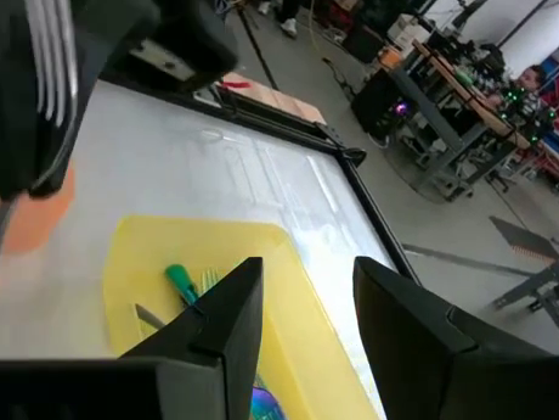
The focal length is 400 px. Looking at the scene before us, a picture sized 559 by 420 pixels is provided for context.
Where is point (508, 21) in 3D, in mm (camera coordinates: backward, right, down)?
(-4275, 2502, -2057)

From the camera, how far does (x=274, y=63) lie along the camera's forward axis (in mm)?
3584

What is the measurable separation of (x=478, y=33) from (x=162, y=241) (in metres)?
5.080

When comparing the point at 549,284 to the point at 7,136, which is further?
the point at 549,284

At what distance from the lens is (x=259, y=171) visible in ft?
2.013

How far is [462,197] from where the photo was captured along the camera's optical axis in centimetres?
405.1

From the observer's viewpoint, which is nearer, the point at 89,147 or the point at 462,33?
the point at 89,147

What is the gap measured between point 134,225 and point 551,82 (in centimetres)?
572.5

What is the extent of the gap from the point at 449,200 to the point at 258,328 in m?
4.011

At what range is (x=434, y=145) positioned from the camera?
3.653 meters

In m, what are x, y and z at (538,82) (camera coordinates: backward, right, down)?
(-4.730, 3.141, -1.544)

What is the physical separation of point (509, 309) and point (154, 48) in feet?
10.937

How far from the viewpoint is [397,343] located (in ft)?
0.265

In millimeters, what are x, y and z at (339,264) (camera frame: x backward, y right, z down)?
(-564, 86, 78)

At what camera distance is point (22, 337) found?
278mm

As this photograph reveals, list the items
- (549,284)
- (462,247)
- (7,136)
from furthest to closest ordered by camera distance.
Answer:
1. (462,247)
2. (549,284)
3. (7,136)

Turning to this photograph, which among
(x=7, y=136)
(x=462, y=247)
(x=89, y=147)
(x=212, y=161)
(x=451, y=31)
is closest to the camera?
(x=7, y=136)

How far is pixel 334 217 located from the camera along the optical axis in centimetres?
65.0

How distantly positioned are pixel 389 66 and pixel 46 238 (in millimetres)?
3776

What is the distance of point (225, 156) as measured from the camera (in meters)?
0.586

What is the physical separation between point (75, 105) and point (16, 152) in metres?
0.024

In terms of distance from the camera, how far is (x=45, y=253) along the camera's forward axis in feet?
1.081

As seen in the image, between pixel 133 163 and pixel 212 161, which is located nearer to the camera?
pixel 133 163
